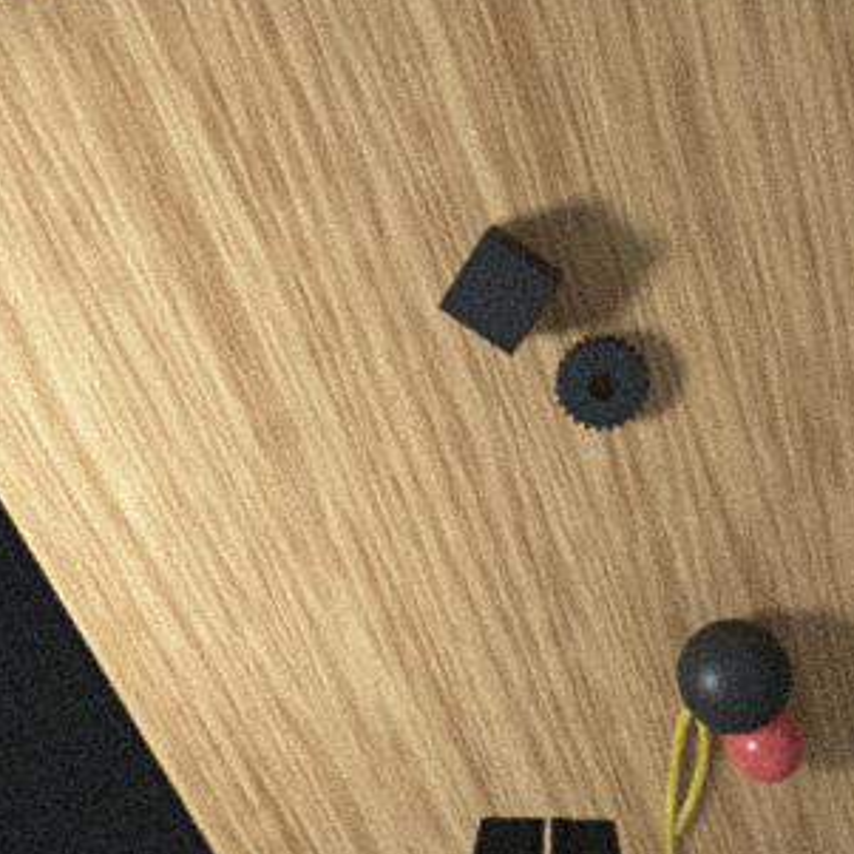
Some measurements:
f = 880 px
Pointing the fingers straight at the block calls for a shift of 23 mm left and 36 mm up.
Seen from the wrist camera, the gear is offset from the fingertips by 25 mm right.
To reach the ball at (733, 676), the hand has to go right.
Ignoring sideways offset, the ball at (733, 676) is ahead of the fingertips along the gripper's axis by 251 mm.
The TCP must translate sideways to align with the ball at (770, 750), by 107 mm right.
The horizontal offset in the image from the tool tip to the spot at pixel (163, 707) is 220 mm left.
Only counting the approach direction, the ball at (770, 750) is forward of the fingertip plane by 265 mm.
